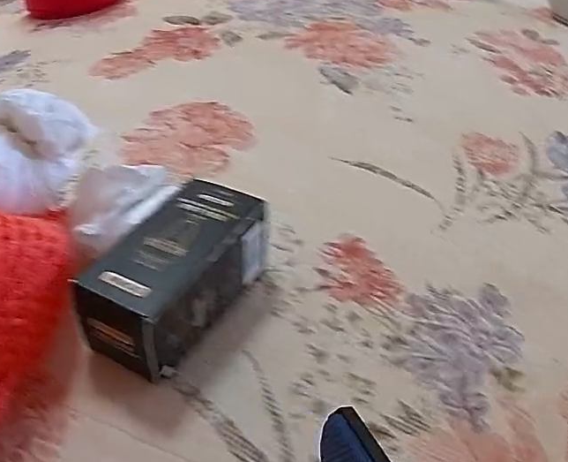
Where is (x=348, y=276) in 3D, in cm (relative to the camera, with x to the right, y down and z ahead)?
(3.1, 2.1, 25.9)

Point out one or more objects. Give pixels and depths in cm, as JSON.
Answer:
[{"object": "black box", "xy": [175, 273], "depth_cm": 19.7}, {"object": "floral table", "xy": [439, 242], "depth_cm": 28.2}]

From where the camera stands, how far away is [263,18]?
58.6 cm

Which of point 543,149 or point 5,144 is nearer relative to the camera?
point 5,144

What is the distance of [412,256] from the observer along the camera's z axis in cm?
27.2

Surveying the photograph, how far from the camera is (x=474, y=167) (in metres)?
0.346

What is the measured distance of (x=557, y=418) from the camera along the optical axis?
0.648 feet

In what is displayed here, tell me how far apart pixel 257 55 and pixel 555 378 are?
1.259 ft

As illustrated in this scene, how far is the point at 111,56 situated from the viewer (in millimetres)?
497

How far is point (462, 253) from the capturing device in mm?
275

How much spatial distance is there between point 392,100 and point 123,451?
0.335 m

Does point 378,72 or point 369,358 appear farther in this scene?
point 378,72

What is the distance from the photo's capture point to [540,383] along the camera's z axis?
0.693 feet

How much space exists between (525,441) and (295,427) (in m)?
0.094

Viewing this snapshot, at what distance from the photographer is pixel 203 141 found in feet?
1.184

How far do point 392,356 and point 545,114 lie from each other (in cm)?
31.1

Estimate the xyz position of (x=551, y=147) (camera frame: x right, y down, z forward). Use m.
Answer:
(0.207, -0.064, 0.376)

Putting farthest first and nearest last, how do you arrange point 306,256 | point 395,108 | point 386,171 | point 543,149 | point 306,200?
1. point 395,108
2. point 543,149
3. point 386,171
4. point 306,200
5. point 306,256
